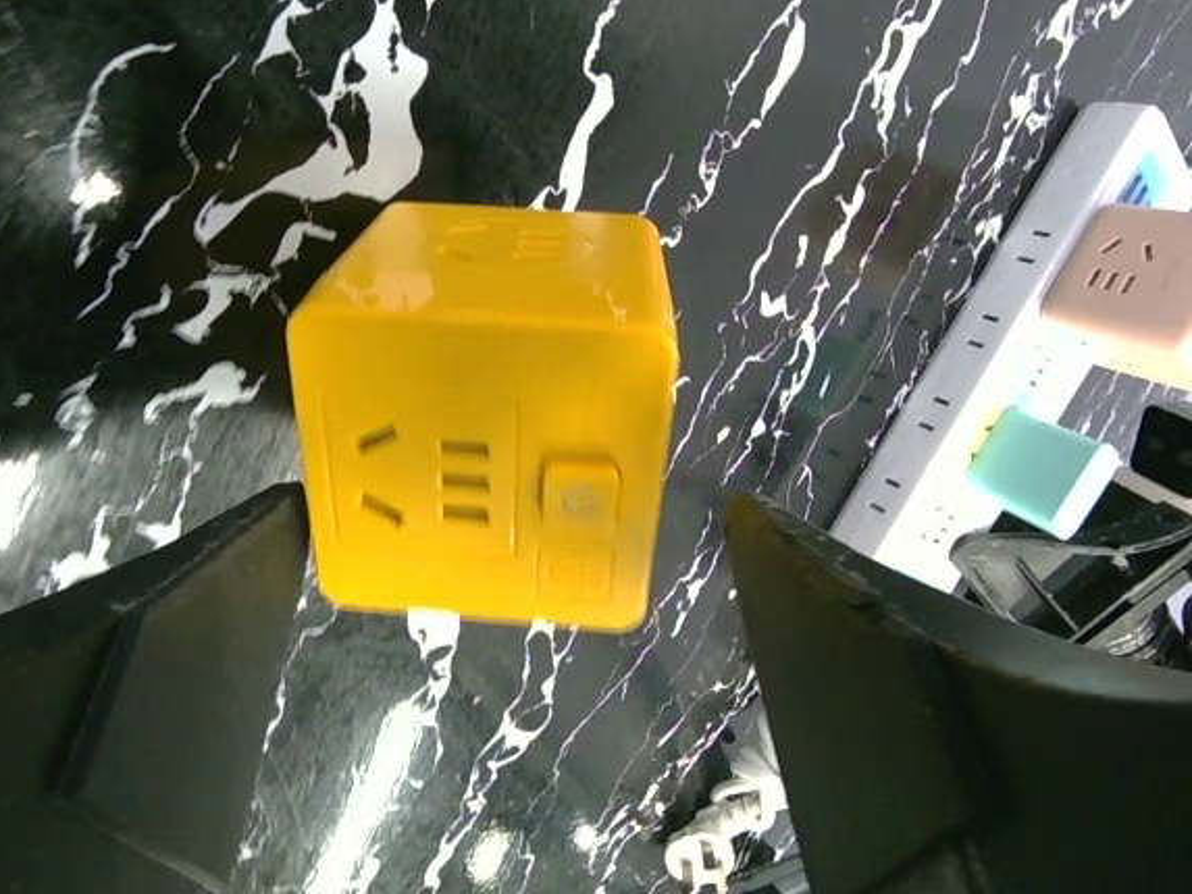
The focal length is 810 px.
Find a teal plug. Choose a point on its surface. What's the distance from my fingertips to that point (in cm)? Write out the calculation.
Where the fingertips would meet: at (519, 508), depth ≈ 14.9 cm
Teal plug: at (1047, 472), depth ≈ 33.9 cm
Forward = object depth - fingertip depth = 33.9 - 14.9 = 19.0 cm
Right of the fingertips ≈ 22.0 cm
Down from the fingertips ≈ 1.0 cm
Distance = √(forward² + right² + down²) = √(19.0² + 22.0² + 1.0²) = 29.1 cm
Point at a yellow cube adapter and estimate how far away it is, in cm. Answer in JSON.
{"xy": [481, 352], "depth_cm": 12.0}
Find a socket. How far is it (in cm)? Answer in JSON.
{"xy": [999, 358], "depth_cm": 34.6}
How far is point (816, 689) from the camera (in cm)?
10.5
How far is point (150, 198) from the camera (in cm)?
14.3
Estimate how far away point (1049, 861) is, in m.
0.06
